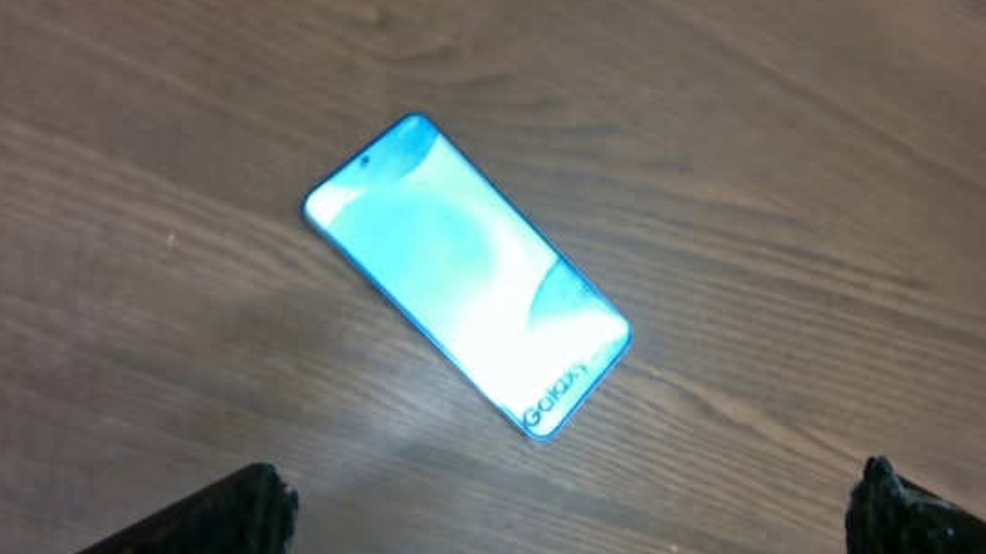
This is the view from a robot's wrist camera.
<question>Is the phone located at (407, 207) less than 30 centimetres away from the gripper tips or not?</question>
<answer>yes</answer>
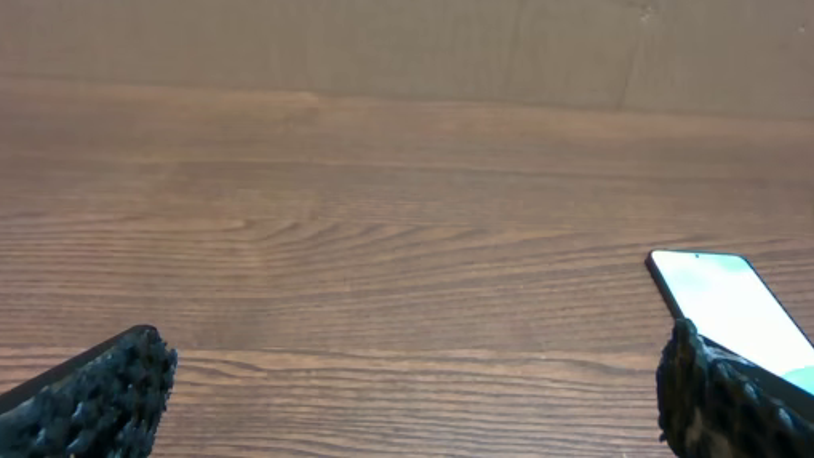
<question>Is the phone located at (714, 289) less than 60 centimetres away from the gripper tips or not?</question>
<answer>yes</answer>
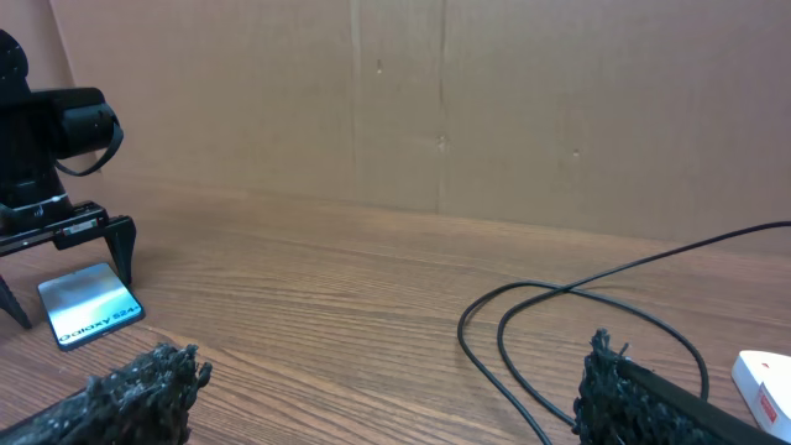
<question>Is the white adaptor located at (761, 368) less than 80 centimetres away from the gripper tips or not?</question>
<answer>yes</answer>
